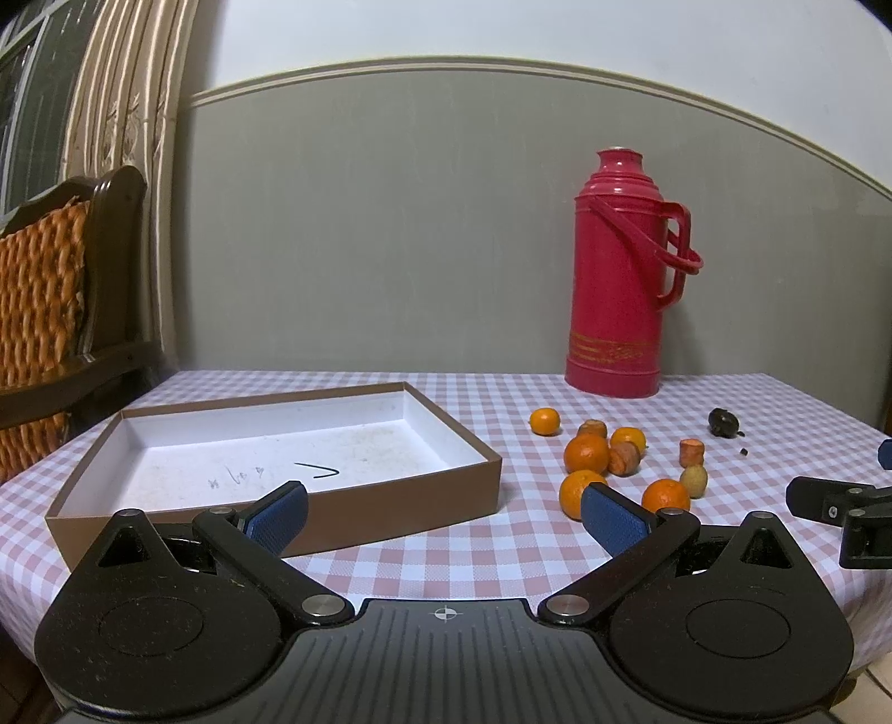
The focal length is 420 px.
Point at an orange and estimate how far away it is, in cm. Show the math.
Position in the image: (571, 488)
Opposite edges: (563, 511), (592, 471)
Size in the image = sqrt((592 - 563)^2 + (511 - 471)^2) = 49 px
True size: about 3.6 cm
Depth = focal length * true size / size in the image = 420 * 3.6 / 49 = 30.9 cm
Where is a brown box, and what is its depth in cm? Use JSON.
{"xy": [376, 493], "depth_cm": 25.4}
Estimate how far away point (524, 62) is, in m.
0.56
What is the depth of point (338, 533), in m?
0.25
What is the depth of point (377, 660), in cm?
4.9
